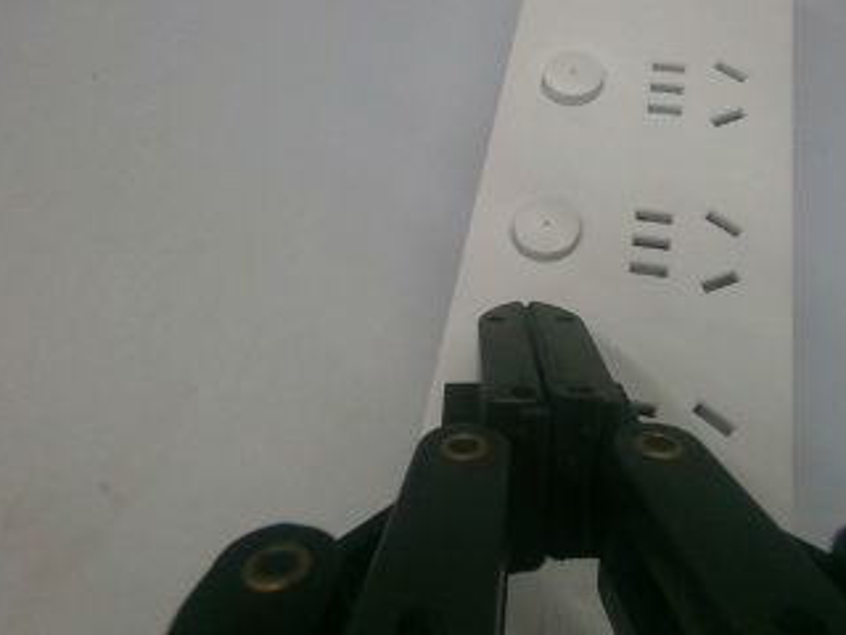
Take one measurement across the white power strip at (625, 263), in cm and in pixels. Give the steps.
Actual size: about 6.9 cm
Endpoints: (463, 263), (789, 263)
Size in pixels = 789 - 463 = 326 px
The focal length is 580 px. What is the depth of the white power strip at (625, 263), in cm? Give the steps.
Distance = focal length * actual size / size in pixels = 580 * 6.9 / 326 = 12.3 cm
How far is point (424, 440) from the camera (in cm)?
7.3
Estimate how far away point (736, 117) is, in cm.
13.9
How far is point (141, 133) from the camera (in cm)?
18.6
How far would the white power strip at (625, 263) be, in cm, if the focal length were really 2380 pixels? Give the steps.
Distance = focal length * actual size / size in pixels = 2380 * 6.9 / 326 = 50.4 cm
